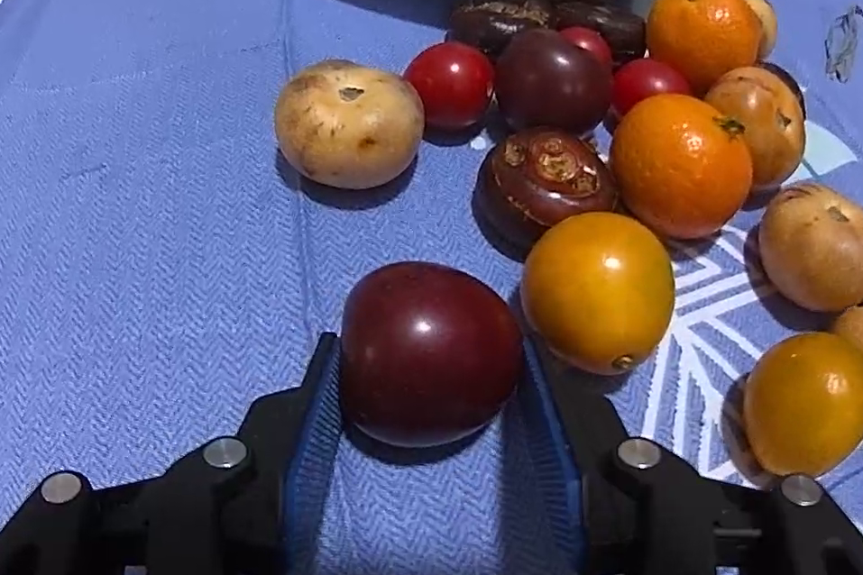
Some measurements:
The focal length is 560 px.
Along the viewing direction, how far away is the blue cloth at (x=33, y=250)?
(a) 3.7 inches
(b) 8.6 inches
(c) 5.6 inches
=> (c)
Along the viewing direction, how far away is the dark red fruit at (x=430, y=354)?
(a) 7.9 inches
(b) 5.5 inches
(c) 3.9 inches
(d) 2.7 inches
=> (c)
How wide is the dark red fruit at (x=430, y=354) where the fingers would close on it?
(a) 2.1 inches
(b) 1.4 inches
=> (b)
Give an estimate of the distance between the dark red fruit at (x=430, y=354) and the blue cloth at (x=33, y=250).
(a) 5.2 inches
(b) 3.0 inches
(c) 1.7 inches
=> (a)
